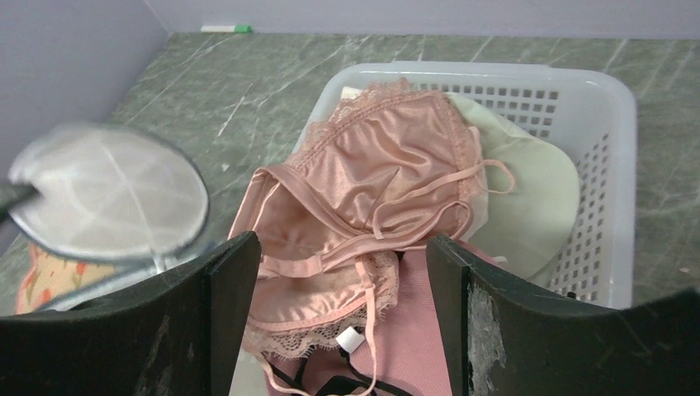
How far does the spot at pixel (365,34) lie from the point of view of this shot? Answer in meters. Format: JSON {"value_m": 0.553}
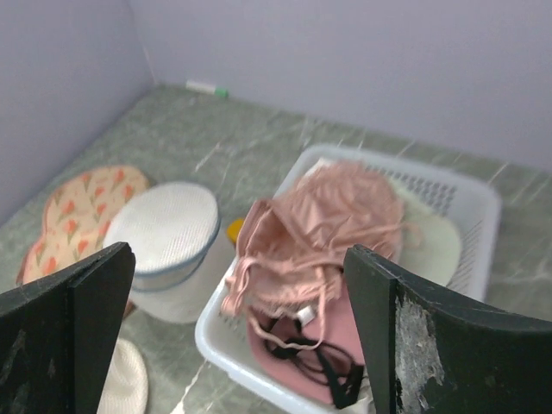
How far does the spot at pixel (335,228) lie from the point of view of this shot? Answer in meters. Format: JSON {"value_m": 0.472}
